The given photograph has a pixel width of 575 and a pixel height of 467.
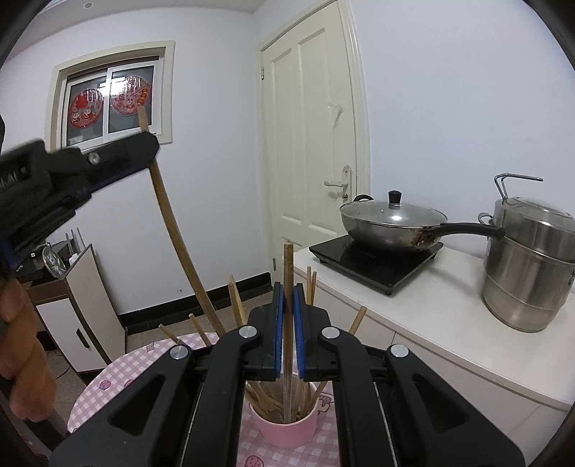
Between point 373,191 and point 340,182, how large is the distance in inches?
7.25

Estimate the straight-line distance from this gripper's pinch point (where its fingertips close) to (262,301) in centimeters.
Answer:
167.5

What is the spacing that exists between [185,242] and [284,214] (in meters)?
0.74

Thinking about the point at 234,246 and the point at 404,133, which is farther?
the point at 234,246

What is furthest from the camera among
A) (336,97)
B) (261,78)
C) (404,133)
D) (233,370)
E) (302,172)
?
(261,78)

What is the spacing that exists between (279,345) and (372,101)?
3.222 ft

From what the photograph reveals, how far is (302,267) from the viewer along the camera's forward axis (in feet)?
1.98

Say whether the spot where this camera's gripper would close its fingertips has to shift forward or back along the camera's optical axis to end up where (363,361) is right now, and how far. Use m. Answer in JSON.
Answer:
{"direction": "back", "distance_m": 0.068}

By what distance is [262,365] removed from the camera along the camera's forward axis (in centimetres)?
6.5

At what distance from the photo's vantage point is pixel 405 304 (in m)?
0.40

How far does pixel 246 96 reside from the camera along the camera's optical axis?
4.724ft

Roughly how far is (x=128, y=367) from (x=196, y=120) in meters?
1.50

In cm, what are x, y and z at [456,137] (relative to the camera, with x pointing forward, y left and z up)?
(52.5, -56.9, 32.3)

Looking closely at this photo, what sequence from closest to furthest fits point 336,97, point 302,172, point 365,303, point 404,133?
point 365,303 < point 404,133 < point 336,97 < point 302,172

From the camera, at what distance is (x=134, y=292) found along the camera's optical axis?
1.34 meters

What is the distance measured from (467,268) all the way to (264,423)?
655 millimetres

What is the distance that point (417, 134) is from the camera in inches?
25.59

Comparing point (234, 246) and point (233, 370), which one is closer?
point (233, 370)

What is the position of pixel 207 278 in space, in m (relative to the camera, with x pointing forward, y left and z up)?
(1.643, 0.615, -0.343)

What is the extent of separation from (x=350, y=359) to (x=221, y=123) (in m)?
1.67

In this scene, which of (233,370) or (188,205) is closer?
(233,370)

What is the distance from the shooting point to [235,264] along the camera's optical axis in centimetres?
175.0

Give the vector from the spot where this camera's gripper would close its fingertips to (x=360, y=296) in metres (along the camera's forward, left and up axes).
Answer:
(0.323, -0.161, -0.098)

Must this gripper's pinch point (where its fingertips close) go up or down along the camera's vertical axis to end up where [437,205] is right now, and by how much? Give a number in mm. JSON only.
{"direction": "up", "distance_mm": 141}

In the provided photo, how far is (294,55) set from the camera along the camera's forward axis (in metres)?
1.05

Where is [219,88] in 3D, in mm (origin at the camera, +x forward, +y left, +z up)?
(1324, 490, 1067)

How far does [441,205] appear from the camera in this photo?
643 mm
